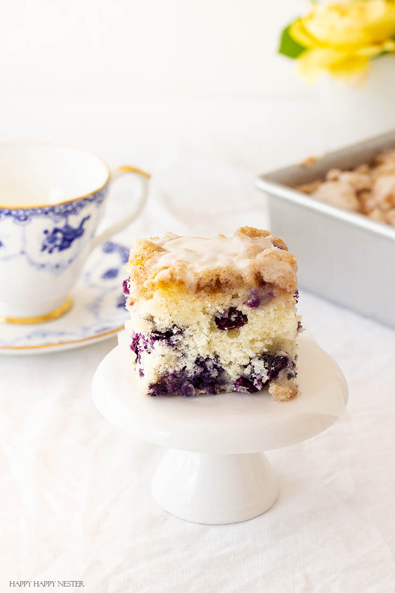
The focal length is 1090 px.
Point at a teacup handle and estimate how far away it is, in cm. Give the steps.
Position in the image: (131, 214)
Edge pixels: (91, 250), (141, 170)
Apparent span = √((141 - 91)² + (250 - 170)²) = 94 px
Physical span ≈ 5.2 cm
Depth = focal length × physical span / apparent span = 1090 × 5.2 / 94 = 60.3 cm
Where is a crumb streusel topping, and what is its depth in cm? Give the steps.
Position in the image: (213, 262)
Edge pixels: (127, 264), (295, 261)
Apparent span = √((295 - 127)² + (264 - 261)²) = 168 px
Physical span ≈ 6.4 cm
Depth = focal length × physical span / apparent span = 1090 × 6.4 / 168 = 41.5 cm
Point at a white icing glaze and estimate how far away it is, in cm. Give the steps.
Position in the image: (210, 251)
Edge pixels: (158, 254), (273, 246)
Apparent span = √((273 - 158)² + (254 - 246)²) = 115 px
Physical span ≈ 4.5 cm
Depth = focal length × physical span / apparent span = 1090 × 4.5 / 115 = 42.7 cm
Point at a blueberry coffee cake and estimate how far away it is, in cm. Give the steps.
Position in the image: (213, 314)
Edge pixels: (124, 292), (295, 334)
Apparent span = √((295 - 124)² + (334 - 292)²) = 176 px
Physical span ≈ 6.8 cm
Depth = focal length × physical span / apparent span = 1090 × 6.8 / 176 = 42.1 cm
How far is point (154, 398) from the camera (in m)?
0.421
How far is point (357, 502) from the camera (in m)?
0.455
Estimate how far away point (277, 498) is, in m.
0.458
